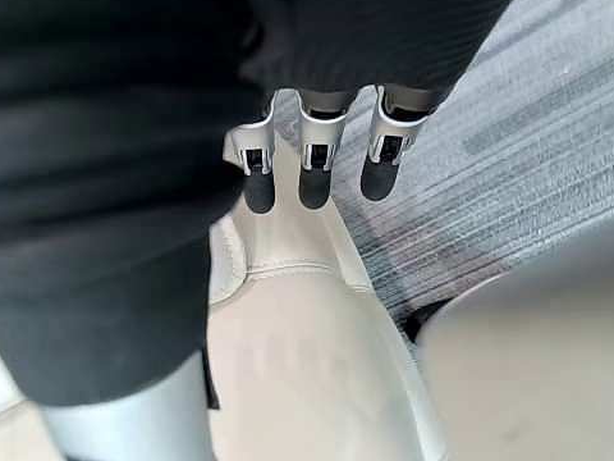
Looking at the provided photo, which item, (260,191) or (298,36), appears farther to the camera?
(260,191)

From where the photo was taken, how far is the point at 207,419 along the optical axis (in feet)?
0.242

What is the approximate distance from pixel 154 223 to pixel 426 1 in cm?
5.7

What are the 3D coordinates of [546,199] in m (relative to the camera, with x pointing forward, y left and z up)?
(0.567, -0.338, 0.044)

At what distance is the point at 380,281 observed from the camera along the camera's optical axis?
0.626 m

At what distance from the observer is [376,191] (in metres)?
0.191

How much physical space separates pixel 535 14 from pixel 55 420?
72.2 cm

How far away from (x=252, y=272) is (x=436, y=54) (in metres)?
0.254

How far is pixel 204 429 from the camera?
0.238ft

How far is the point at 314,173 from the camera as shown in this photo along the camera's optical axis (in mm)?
181

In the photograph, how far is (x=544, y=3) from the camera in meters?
0.576

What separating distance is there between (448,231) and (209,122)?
59.0cm

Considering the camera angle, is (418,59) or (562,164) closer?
(418,59)

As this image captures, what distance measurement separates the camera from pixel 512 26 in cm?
58.6

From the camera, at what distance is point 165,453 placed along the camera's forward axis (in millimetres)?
65

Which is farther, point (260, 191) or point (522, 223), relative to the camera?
point (522, 223)

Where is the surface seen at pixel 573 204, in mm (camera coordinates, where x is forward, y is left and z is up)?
(559, -369, 36)

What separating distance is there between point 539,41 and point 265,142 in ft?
1.959

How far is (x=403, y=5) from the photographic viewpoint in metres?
0.067

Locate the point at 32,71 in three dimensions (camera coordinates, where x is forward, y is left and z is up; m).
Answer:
(0.039, 0.029, 0.017)

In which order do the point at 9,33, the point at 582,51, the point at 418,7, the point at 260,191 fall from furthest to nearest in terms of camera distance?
1. the point at 582,51
2. the point at 260,191
3. the point at 418,7
4. the point at 9,33

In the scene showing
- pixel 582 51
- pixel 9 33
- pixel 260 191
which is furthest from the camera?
pixel 582 51
